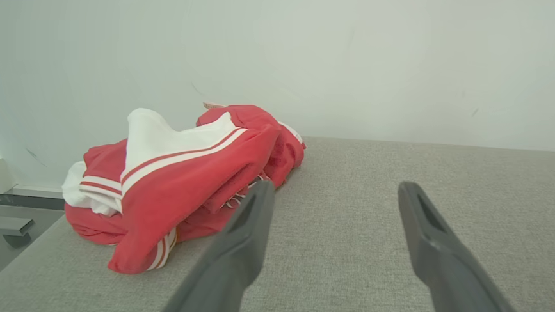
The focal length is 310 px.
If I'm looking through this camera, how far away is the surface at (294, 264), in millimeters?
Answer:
260 mm
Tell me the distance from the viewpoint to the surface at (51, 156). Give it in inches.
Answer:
33.4 in
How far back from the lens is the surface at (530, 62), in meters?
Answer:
0.529 m
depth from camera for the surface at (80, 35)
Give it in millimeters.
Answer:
694 mm
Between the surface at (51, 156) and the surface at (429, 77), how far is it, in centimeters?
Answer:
90.6 cm
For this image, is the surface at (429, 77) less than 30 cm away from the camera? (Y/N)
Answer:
N
